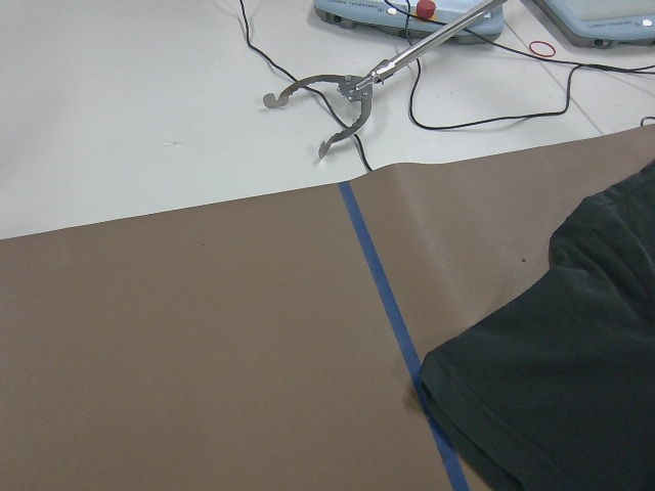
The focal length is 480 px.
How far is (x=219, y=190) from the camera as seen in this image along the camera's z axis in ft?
1.80

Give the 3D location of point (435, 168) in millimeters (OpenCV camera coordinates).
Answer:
(100, -74, 441)

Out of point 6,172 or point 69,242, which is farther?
point 6,172

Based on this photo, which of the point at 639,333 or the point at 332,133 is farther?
the point at 332,133

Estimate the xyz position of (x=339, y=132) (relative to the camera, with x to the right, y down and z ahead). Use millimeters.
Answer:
(14, -144, 593)

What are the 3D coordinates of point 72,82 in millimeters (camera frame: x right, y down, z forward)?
(-348, -226, 645)

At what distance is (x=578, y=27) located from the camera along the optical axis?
2.447 ft

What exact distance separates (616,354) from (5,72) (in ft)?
2.59

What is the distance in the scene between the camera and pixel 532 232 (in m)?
0.41

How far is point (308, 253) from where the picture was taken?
1.254 feet

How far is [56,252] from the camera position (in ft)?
1.22

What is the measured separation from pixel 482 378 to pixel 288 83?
501 millimetres

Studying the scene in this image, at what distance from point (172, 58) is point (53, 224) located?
0.31m

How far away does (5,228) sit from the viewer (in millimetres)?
502

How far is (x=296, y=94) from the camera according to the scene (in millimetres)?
656

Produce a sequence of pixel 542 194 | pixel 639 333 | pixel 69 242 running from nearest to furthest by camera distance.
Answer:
pixel 639 333 → pixel 69 242 → pixel 542 194

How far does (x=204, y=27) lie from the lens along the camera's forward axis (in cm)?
73.8

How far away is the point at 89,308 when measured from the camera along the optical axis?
13.63 inches

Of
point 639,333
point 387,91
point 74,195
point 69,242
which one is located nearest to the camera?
point 639,333

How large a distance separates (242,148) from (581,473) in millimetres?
475

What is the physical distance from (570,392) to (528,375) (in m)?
0.03

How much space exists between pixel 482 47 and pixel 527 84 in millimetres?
102

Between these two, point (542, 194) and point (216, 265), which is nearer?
point (216, 265)
